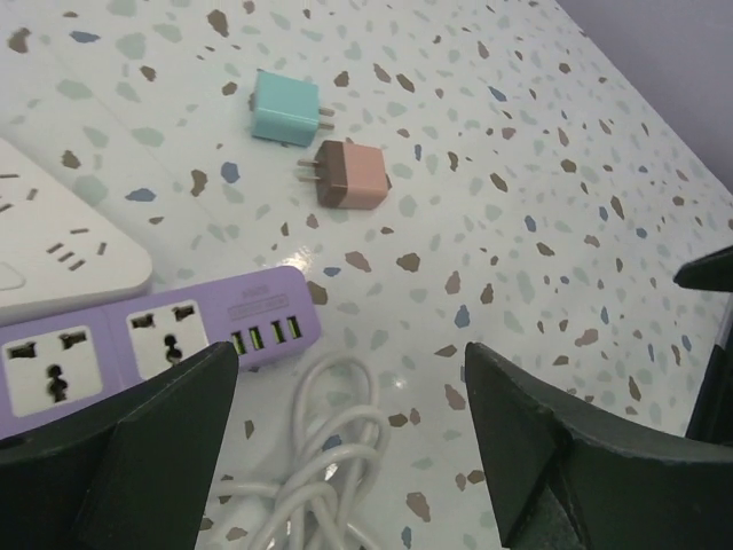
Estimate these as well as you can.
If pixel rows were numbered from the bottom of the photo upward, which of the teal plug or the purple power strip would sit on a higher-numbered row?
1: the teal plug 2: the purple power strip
1: the teal plug

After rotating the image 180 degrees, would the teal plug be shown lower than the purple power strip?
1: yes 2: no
1: yes

